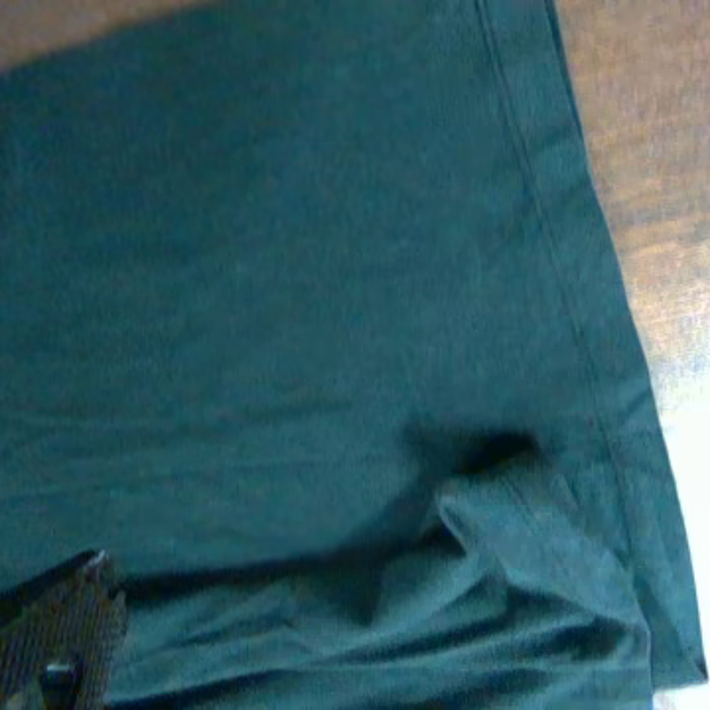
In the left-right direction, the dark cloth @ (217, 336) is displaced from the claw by 9 centimeters to the left.
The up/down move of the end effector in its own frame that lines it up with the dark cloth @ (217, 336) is 4 centimeters down.
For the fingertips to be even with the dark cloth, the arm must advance 19 centimeters.
